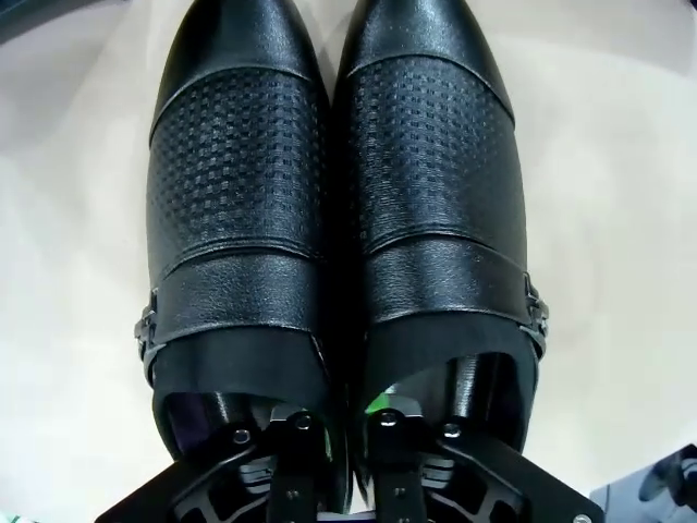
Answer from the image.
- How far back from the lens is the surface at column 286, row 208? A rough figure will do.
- Approx. 12 cm.
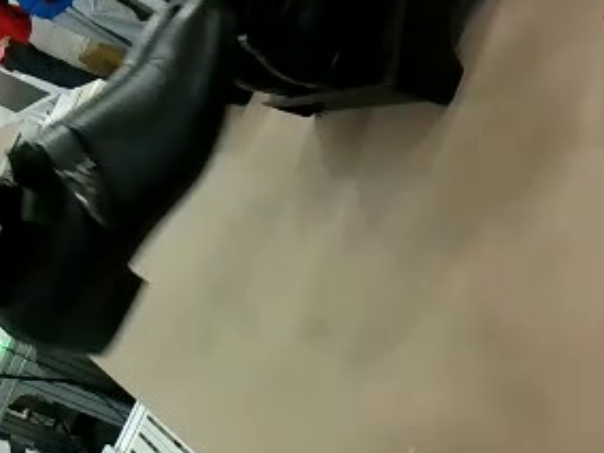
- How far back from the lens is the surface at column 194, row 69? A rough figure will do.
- Approx. 50 cm.
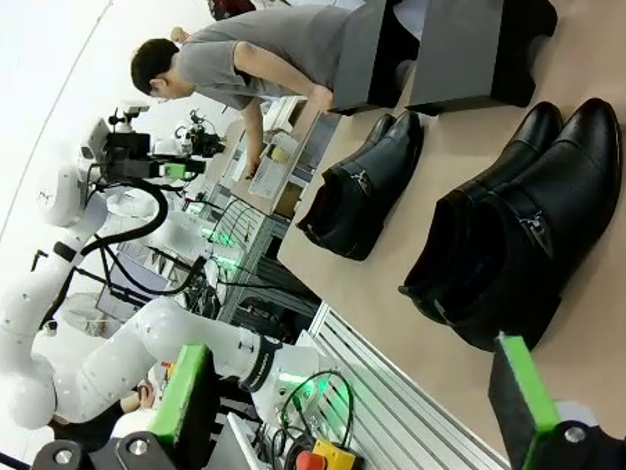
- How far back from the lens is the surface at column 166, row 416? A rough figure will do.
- Approx. 11 cm.
